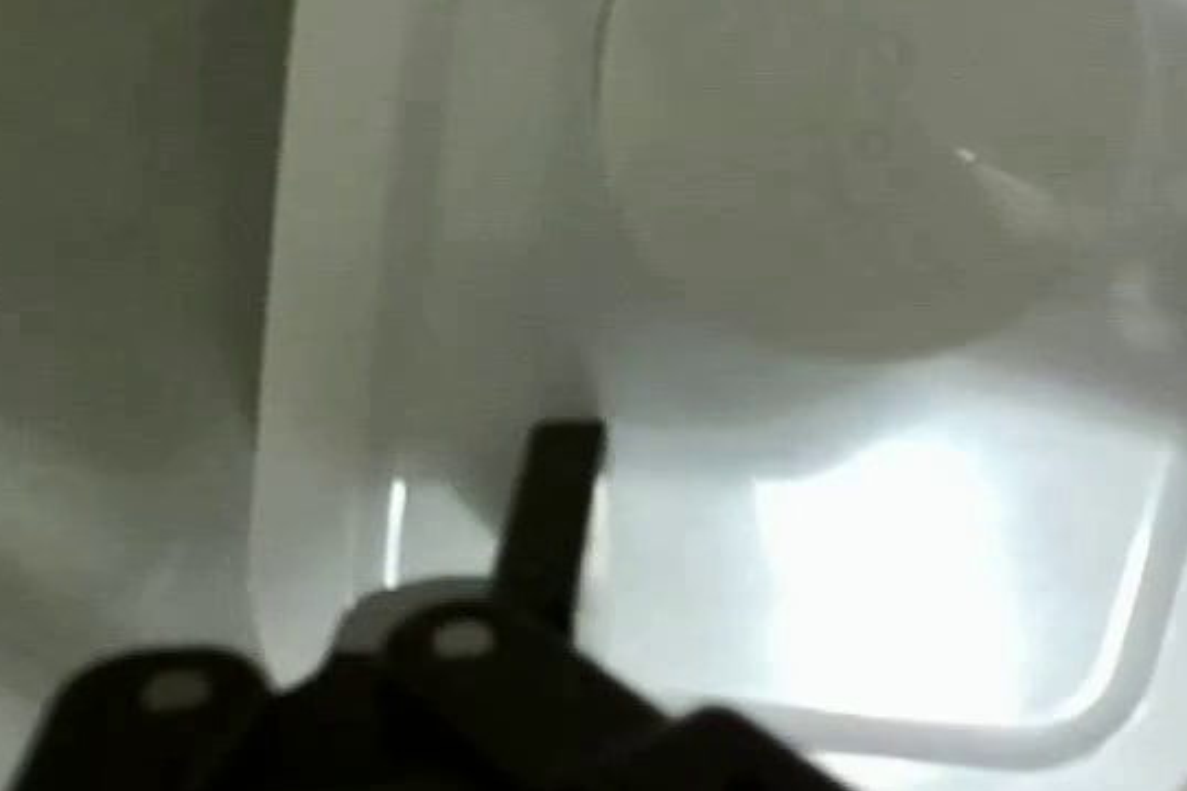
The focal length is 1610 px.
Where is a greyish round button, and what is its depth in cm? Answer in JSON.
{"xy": [879, 88], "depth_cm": 17.7}
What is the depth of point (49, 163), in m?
0.18
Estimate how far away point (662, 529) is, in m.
0.19
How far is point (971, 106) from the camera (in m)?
0.18
